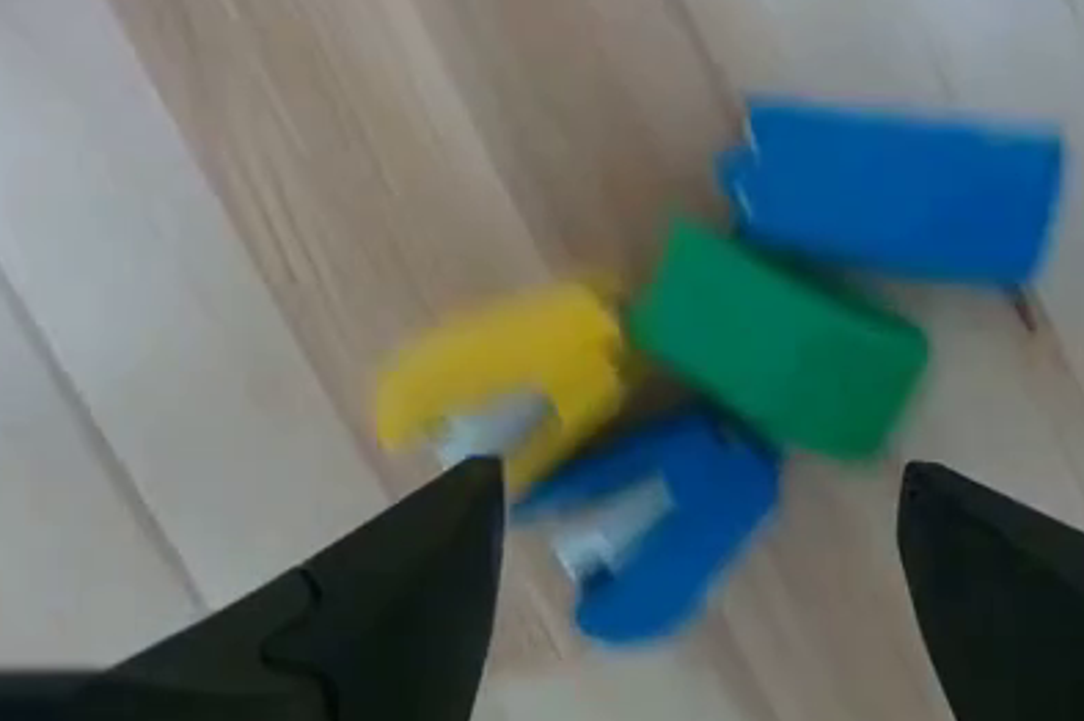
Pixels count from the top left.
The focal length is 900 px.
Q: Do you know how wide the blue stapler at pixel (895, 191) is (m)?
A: 0.018 m
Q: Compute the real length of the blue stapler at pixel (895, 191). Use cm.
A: 3.8 cm
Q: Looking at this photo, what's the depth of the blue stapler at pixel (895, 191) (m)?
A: 0.102 m
